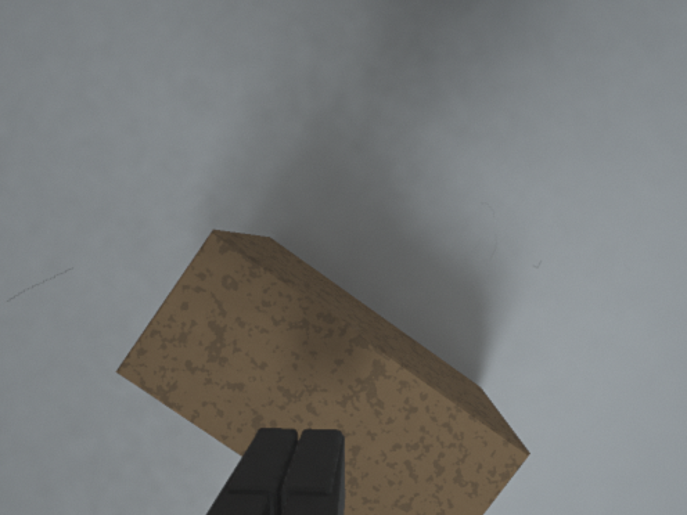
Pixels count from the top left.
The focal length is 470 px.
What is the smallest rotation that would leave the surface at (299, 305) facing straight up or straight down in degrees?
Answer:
1
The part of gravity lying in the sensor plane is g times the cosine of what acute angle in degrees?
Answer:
86
